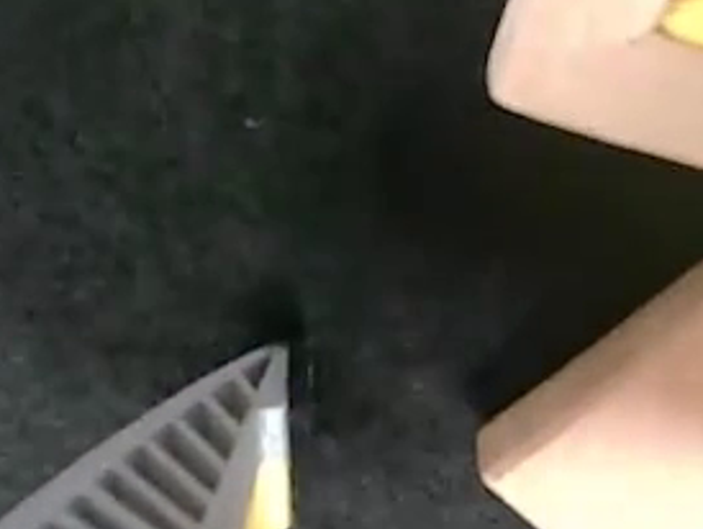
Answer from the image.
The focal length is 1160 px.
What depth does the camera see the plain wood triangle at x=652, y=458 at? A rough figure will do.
Approximately 0.11m.
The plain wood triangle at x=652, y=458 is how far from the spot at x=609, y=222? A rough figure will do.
Approximately 0.02m.
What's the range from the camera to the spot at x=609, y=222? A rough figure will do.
Approximately 0.10m.
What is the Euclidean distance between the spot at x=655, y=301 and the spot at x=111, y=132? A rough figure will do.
Approximately 0.05m.
